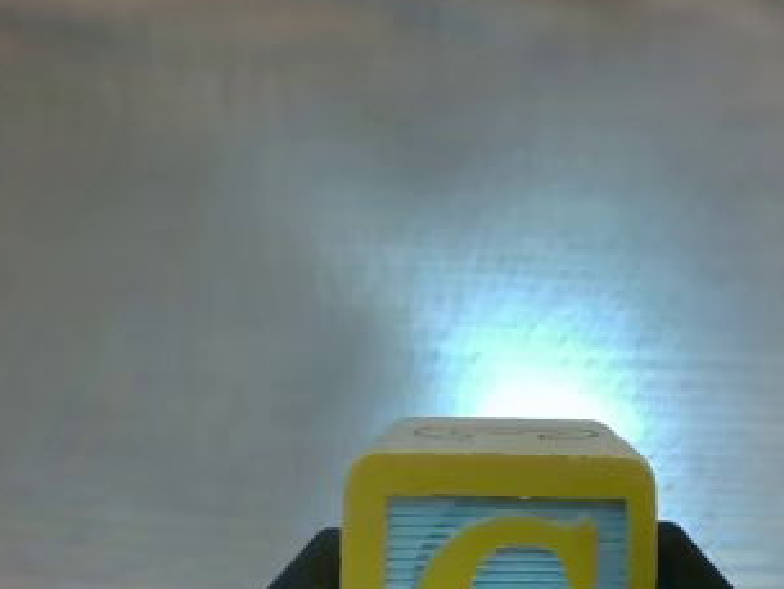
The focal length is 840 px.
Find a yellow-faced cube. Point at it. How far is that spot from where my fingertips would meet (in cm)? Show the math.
Where the fingertips would meet: pixel (473, 578), depth ≈ 9.5 cm
Yellow-faced cube: pixel (502, 510), depth ≈ 7.8 cm
Ahead = object depth - fingertip depth = 7.8 - 9.5 = -1.7 cm
Right of the fingertips ≈ 0.3 cm
Down from the fingertips ≈ -1.3 cm
Distance = √(ahead² + right² + down²) = √((-1.7)² + 0.3² + (-1.3)²) = 2.2 cm
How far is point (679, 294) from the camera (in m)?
0.21
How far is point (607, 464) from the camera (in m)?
0.08
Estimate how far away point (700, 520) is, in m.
0.23
